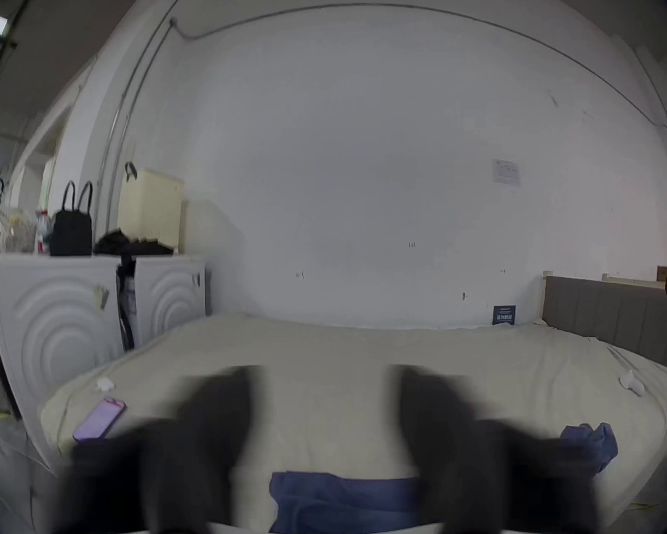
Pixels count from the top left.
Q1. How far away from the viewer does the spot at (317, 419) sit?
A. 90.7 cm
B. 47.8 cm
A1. B

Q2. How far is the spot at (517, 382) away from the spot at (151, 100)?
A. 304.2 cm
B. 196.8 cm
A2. A

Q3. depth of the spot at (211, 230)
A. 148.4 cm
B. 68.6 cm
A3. A

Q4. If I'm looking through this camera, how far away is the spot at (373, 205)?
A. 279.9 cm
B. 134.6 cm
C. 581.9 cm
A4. B

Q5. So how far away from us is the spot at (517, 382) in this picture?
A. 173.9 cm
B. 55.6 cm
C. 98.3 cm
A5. B

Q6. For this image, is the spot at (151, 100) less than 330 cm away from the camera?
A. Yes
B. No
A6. A

